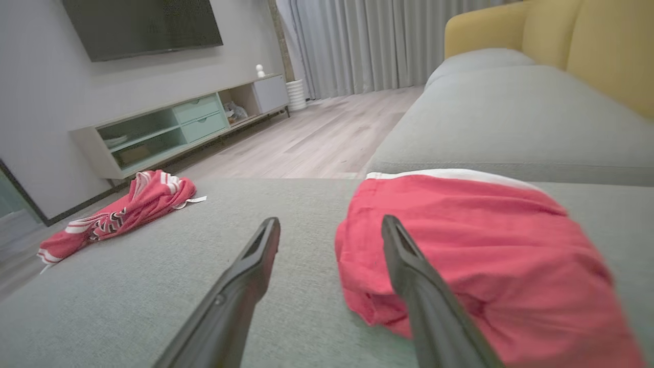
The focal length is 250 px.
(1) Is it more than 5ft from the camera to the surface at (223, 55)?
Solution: Yep
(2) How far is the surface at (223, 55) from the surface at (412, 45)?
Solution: About 7ft
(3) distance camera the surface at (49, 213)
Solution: About 5ft
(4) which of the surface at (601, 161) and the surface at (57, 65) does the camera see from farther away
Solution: The surface at (57, 65)
